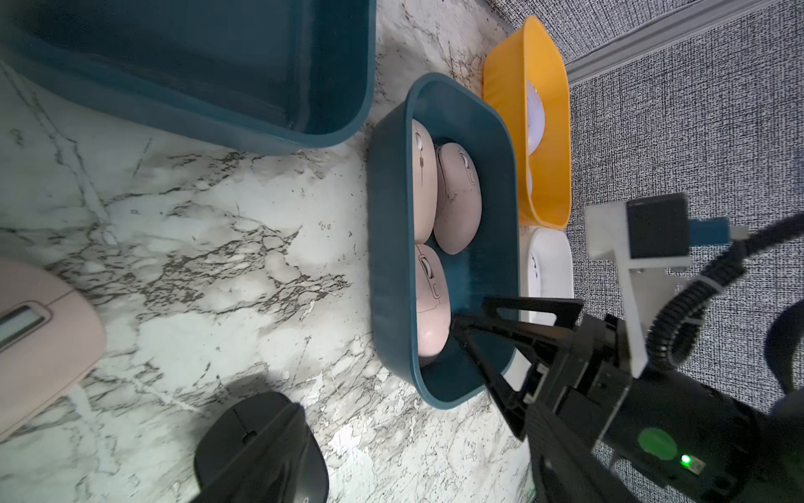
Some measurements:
Which way should the yellow box near (526, 58) slide to get closer to the centre of the photo, right or left? Answer: left
If the camera were rotated 180 degrees about its viewing axis, would the pink mouse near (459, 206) appear to the left of the gripper? Answer: yes
